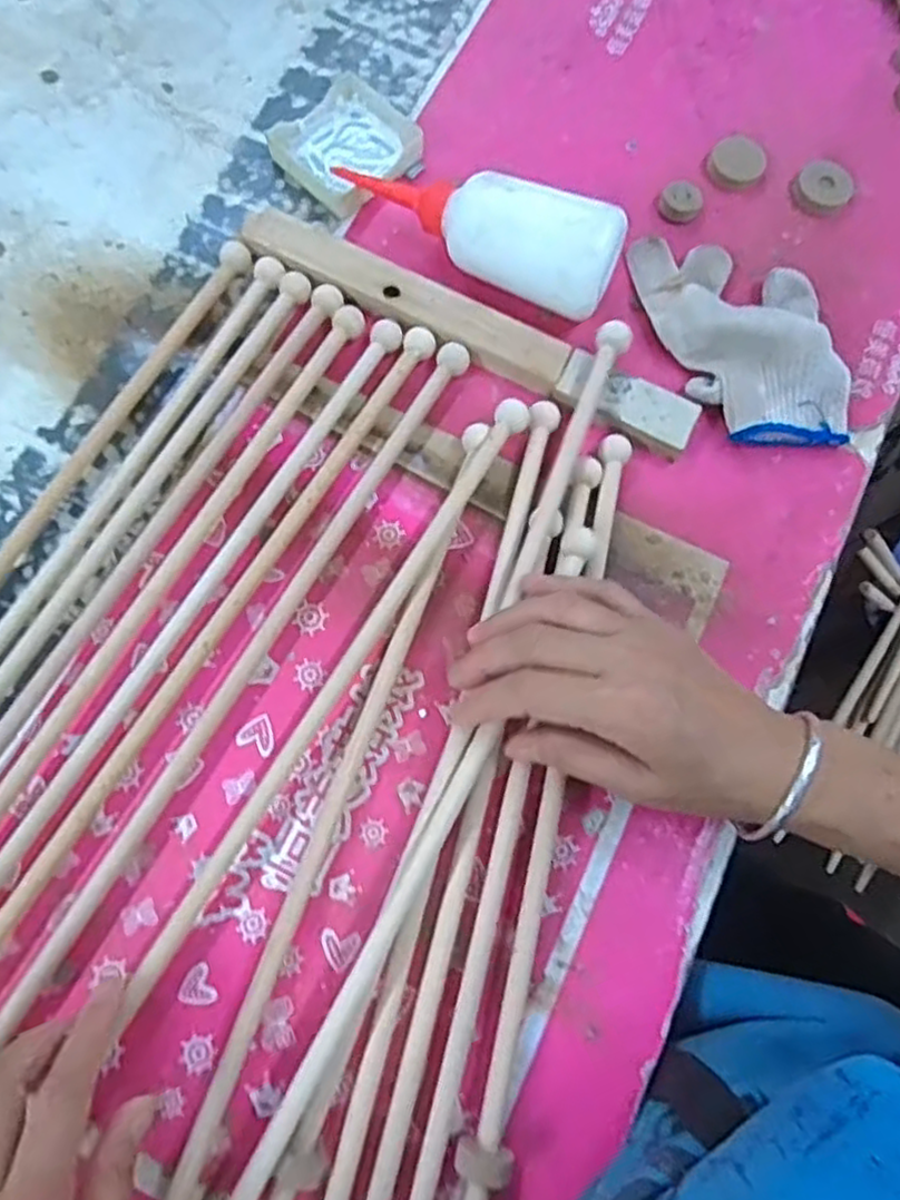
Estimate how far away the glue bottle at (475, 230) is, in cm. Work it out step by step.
Endpoints: (331, 172), (615, 267)
Real size ≈ 17.6 cm
Apparent size = √((615 − 331)² + (267 − 172)²) = 299 px
Focal length ≈ 770 px
Depth = focal length × real size ÷ apparent size = 770 × 17.6 ÷ 299 = 45.3 cm
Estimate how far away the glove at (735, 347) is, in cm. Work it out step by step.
Endpoints: (628, 249), (848, 442)
Real size ≈ 17.4 cm
Apparent size = √((848 − 628)² + (442 − 249)²) = 293 px
Depth = focal length × real size ÷ apparent size = 770 × 17.4 ÷ 293 = 45.7 cm
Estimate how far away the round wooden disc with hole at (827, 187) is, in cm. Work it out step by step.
Endpoints: (791, 189), (856, 189)
Real size ≈ 4.2 cm
Apparent size = 856 − 791 = 65 px
Depth = focal length × real size ÷ apparent size = 770 × 4.2 ÷ 65 = 49.8 cm
